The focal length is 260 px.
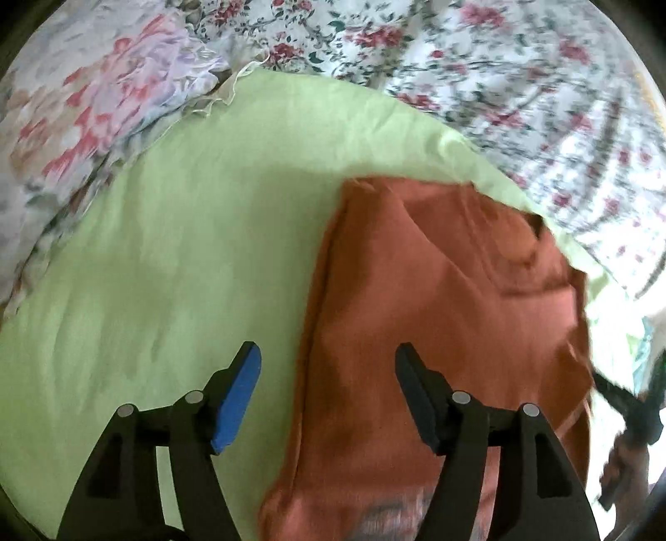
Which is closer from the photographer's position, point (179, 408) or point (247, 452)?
point (179, 408)

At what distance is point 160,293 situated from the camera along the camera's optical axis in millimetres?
155

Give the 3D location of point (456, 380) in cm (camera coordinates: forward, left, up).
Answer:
(17.8, -10.2, -8.1)

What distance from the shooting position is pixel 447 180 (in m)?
0.24

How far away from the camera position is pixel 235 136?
0.20 meters

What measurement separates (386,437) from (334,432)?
3.7 cm

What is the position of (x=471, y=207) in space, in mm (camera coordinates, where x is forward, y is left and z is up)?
(224, -143, 73)

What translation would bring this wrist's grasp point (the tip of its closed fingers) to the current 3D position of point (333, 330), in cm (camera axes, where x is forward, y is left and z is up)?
(3.0, -0.3, 0.3)

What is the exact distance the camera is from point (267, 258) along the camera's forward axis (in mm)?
177

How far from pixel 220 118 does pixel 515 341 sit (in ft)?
1.23

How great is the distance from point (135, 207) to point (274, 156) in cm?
12.7

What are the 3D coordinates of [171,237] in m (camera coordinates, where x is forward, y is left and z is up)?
(0.169, 0.120, 0.033)

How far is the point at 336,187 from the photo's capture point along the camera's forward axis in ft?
0.67

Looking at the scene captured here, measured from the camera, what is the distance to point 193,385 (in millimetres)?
138

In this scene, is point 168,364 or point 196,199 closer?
point 168,364

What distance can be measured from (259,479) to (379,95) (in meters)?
0.37

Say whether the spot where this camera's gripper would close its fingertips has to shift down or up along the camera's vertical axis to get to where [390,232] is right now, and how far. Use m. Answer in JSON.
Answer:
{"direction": "up", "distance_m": 0.070}

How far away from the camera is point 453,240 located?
21.5 centimetres

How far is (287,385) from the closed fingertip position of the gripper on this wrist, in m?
0.05

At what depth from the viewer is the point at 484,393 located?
18.2cm

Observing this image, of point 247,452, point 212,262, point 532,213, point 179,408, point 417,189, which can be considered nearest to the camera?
point 179,408

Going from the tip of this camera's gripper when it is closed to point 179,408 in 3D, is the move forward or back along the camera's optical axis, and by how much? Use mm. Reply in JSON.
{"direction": "back", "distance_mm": 68}

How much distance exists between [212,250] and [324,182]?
10.5 centimetres

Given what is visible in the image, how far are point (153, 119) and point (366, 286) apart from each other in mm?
257

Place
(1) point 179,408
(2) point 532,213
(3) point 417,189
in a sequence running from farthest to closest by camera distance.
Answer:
1. (2) point 532,213
2. (3) point 417,189
3. (1) point 179,408

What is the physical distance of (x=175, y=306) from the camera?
0.15 m

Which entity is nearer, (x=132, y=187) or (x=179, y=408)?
(x=179, y=408)
